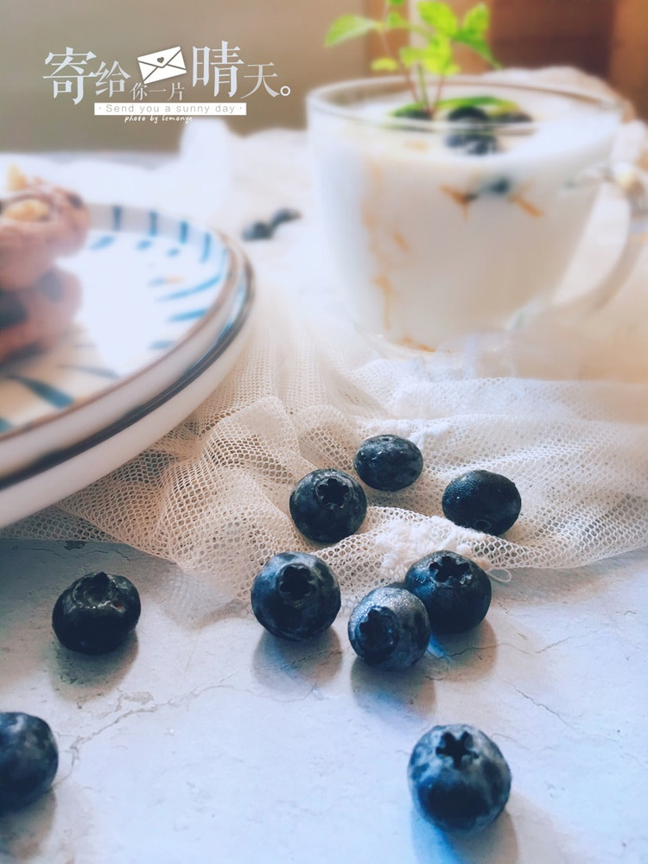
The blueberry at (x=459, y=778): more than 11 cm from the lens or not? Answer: yes
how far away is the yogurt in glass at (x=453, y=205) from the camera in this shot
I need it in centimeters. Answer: 30.0
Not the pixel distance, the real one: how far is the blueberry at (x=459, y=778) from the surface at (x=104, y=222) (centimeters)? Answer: 21.5
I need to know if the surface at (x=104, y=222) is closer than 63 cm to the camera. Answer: yes
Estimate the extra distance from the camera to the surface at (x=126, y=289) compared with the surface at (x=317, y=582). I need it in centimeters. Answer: 10.4
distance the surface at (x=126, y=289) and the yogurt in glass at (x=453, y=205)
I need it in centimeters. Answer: 9.2
